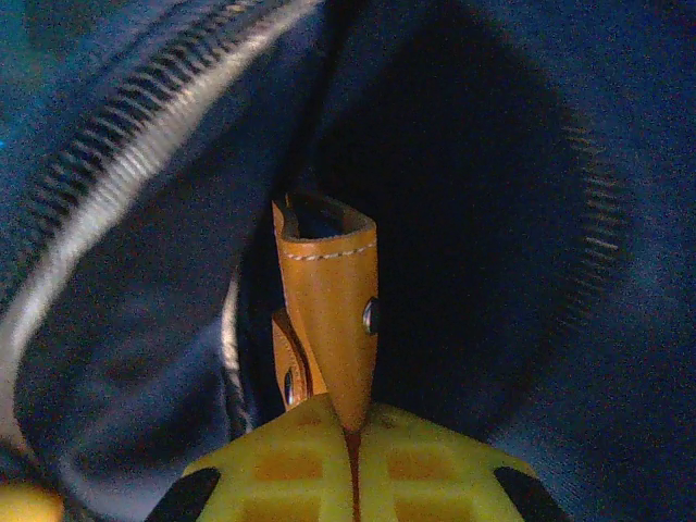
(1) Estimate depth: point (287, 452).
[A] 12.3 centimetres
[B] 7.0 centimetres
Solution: [B]
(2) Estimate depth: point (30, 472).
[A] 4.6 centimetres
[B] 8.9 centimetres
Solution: [B]
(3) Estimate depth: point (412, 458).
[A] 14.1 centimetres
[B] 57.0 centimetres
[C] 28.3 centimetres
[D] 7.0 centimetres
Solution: [D]
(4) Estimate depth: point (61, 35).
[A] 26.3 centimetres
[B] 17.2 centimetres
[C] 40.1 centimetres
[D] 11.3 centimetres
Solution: [C]
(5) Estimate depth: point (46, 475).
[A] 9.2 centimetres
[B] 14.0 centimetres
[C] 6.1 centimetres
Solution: [A]
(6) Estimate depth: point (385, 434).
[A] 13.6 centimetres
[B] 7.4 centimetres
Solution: [B]
